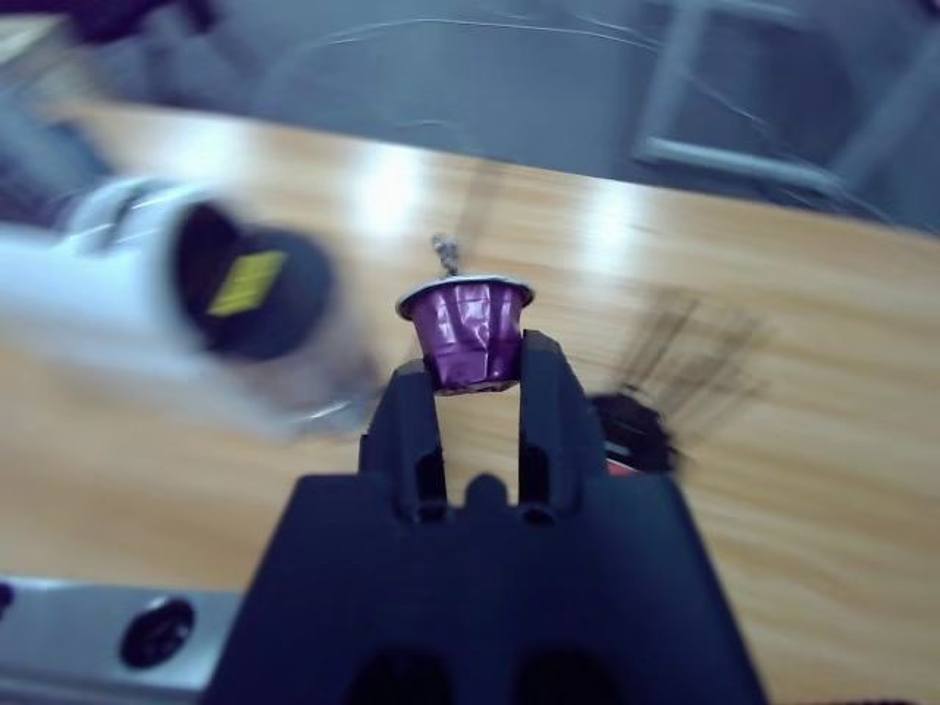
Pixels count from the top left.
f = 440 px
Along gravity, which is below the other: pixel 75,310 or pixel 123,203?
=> Pixel 75,310
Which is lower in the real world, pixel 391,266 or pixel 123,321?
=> Pixel 391,266
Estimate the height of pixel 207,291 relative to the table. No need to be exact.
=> 0.18 meters
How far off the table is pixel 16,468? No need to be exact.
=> 0.00 meters
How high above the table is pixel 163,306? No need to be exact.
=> 0.20 meters
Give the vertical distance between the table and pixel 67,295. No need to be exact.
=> 0.19 meters
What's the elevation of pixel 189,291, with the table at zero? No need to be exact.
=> 0.19 meters
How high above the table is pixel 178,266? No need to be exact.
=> 0.20 meters
